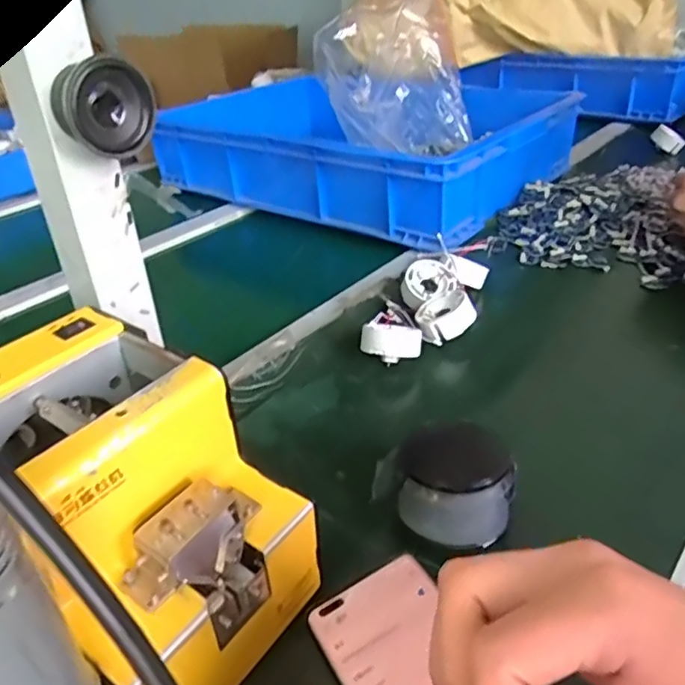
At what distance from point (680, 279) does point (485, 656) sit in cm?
62.5

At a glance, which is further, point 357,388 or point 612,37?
point 612,37

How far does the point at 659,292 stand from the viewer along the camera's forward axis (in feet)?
2.19

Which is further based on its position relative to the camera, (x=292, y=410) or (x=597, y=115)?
(x=597, y=115)

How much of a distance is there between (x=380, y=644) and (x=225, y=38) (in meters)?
2.27

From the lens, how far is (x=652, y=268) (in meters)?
0.69

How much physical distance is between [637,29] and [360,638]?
1350mm

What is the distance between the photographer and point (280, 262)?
97.3cm

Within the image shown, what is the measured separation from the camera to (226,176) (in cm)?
92.7

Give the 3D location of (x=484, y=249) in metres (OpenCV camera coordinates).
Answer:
(0.162, -0.107, 0.679)

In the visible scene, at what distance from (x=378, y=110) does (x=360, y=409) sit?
0.46 m

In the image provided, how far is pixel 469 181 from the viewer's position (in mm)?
735

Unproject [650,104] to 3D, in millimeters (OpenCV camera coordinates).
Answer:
(590, -457, 1137)

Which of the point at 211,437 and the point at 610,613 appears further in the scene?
the point at 211,437

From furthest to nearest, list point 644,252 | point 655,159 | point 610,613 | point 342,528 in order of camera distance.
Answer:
point 655,159 → point 644,252 → point 342,528 → point 610,613

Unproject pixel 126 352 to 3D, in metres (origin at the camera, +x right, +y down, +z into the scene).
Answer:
(-0.131, 0.006, 0.359)

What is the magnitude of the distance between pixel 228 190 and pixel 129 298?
22.33 inches

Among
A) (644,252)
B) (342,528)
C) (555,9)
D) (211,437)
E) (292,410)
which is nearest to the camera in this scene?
(211,437)

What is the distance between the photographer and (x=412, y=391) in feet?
1.81

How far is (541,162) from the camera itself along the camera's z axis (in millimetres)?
869

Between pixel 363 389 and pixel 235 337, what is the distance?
61.5 centimetres

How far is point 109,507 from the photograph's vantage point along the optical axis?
0.29m

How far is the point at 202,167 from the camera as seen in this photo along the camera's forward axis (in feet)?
3.12
